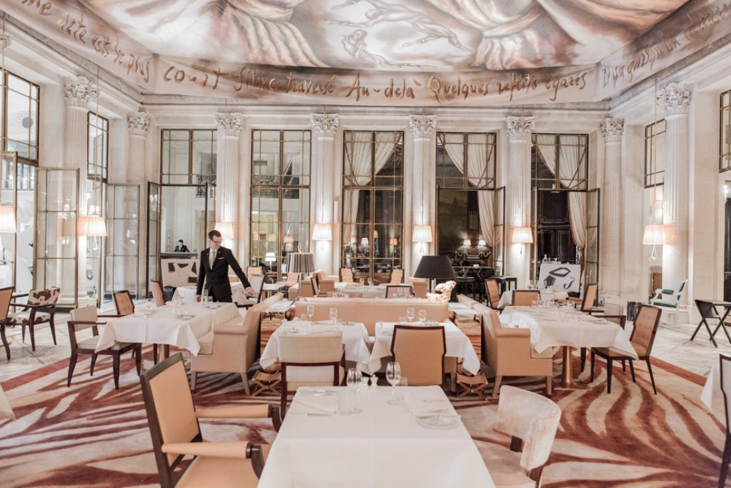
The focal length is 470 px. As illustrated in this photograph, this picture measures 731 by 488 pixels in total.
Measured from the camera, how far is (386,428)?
228 cm

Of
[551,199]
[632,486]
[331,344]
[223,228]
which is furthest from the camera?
[551,199]

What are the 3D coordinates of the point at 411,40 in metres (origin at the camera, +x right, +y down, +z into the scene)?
(0.99, -4.41, 10.25)

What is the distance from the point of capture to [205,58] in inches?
416

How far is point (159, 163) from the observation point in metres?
14.0

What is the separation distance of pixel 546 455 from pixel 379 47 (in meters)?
9.81

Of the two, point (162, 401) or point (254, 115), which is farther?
point (254, 115)

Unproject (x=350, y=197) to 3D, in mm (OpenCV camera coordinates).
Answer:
(-444, -1391, 14055)

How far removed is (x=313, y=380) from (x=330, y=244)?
9.17m

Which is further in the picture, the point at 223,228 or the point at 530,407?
the point at 223,228

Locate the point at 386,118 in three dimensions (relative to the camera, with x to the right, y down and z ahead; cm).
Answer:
(60, -362, 1360)

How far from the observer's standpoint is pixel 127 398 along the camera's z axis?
493 centimetres

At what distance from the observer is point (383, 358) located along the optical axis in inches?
217

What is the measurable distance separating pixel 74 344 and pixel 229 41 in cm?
722

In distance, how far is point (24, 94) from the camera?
9.87 meters

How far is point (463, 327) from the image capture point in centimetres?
630

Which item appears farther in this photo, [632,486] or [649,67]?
[649,67]

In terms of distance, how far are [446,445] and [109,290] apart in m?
13.4

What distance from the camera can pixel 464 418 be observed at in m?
4.51

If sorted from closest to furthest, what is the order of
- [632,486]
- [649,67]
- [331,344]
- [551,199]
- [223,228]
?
[632,486], [331,344], [649,67], [223,228], [551,199]

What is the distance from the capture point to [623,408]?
4.86 meters

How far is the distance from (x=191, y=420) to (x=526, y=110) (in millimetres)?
12902

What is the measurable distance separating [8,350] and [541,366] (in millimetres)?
6896
